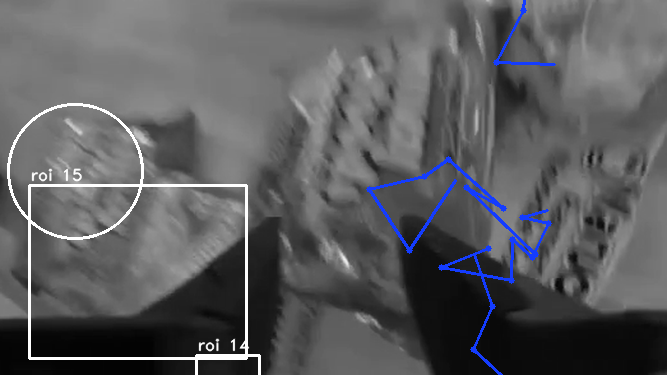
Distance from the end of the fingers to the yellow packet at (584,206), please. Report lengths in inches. Approximately 5.5 in
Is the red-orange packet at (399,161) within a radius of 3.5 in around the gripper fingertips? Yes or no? Yes
